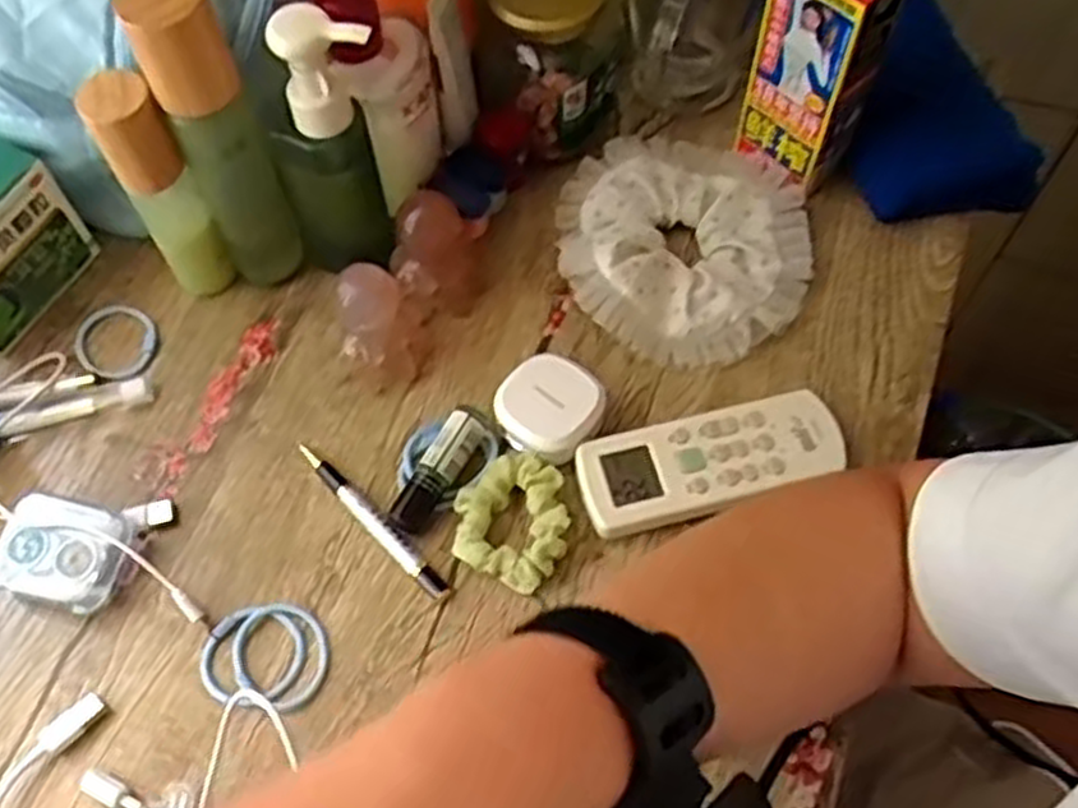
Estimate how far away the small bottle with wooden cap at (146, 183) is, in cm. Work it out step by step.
Edge pixels: (98, 73), (218, 293)
Real span ≈ 13.1 cm
Apparent span = √((218 − 98)² + (293 − 73)²) = 251 px
Focal length ≈ 940 px
Distance = focal length × real span / apparent span = 940 × 13.1 / 251 = 49.1 cm
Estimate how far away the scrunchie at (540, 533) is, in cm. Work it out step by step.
Edge pixels: (522, 452), (522, 596)
Real span ≈ 7.1 cm
Apparent span = 596 − 452 = 144 px
Distance = focal length × real span / apparent span = 940 × 7.1 / 144 = 46.3 cm
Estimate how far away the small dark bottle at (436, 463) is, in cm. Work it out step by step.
Edge pixels: (486, 418), (392, 525)
Real span ≈ 7.2 cm
Apparent span = √((486 − 392)² + (525 − 418)²) = 142 px
Distance = focal length × real span / apparent span = 940 × 7.2 / 142 = 47.7 cm
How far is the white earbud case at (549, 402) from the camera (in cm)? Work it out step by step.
Edge pixels: (586, 368), (512, 446)
Real span ≈ 5.5 cm
Apparent span = √((586 − 512)² + (446 − 368)²) = 108 px
Distance = focal length × real span / apparent span = 940 × 5.5 / 108 = 47.9 cm
